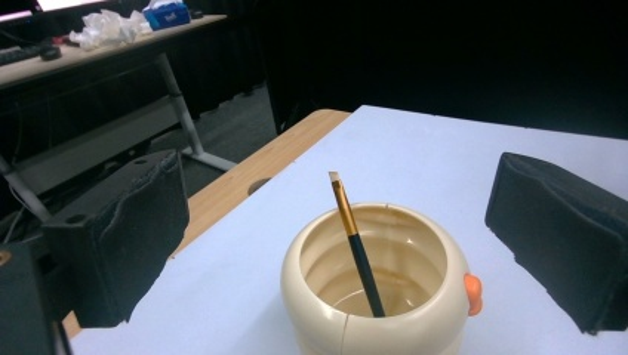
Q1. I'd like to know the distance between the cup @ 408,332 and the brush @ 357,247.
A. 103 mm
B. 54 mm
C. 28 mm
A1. B.

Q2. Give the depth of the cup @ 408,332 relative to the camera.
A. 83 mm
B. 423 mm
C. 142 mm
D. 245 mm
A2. C.

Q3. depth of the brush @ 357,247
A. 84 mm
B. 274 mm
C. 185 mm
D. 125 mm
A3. C.

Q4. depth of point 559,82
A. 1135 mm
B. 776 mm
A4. B.

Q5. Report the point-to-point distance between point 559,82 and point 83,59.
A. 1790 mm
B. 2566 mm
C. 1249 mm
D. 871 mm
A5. C.

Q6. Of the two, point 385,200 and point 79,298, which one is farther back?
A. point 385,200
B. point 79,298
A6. A.

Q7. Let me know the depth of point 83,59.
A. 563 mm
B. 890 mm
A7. B.

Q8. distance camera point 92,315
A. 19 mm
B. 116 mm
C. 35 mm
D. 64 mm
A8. D.

